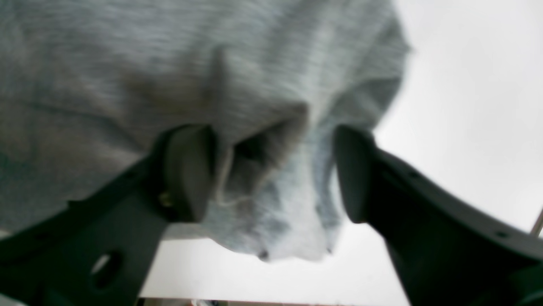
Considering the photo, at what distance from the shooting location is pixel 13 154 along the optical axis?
0.12 m

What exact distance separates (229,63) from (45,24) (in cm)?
8.9

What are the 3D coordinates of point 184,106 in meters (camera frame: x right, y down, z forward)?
(-0.047, -0.025, 0.124)

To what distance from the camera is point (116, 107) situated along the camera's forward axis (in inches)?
4.75

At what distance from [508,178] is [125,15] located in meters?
0.42

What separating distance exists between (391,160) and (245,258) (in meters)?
0.18

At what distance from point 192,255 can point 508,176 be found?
0.38 metres

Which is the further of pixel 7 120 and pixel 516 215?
pixel 516 215

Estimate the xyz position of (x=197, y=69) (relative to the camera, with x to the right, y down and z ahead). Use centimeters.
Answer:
(-3.8, -4.3, 11.8)

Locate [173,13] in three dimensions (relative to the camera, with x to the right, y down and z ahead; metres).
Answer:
(-0.050, -0.071, 0.117)

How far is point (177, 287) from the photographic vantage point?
8.00 inches

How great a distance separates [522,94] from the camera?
0.24 meters

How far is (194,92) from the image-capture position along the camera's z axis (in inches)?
4.77

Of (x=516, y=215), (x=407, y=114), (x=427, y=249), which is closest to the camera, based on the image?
(x=427, y=249)

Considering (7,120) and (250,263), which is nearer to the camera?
(7,120)

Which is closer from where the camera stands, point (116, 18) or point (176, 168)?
point (176, 168)

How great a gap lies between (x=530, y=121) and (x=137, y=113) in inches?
15.55

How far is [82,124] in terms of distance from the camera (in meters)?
0.12

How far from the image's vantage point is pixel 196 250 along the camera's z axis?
0.648ft

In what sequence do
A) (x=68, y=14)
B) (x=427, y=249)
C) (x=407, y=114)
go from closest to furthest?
(x=427, y=249) → (x=68, y=14) → (x=407, y=114)

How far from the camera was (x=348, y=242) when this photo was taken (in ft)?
0.80

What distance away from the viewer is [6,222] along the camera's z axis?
0.426 ft

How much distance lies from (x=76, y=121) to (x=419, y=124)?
10.25 inches
